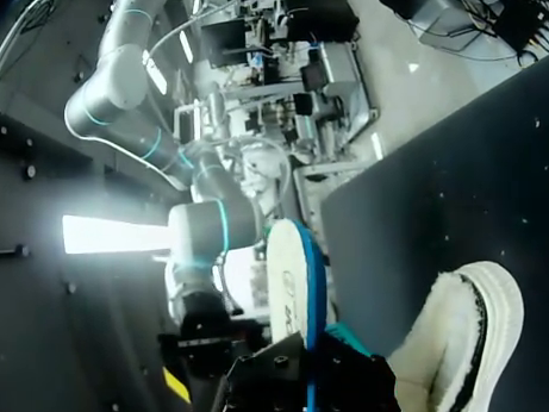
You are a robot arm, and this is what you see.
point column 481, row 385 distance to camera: 0.108 meters
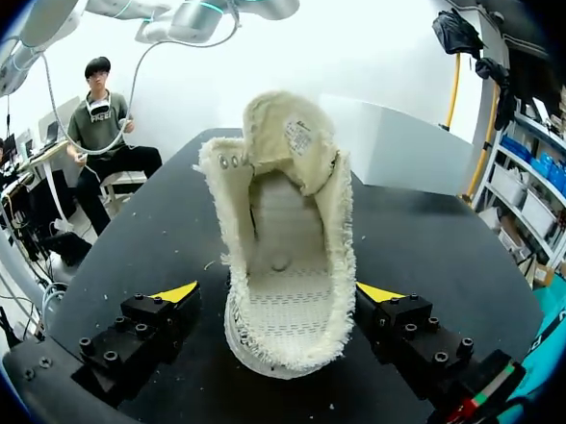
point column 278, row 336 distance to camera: 0.108 meters
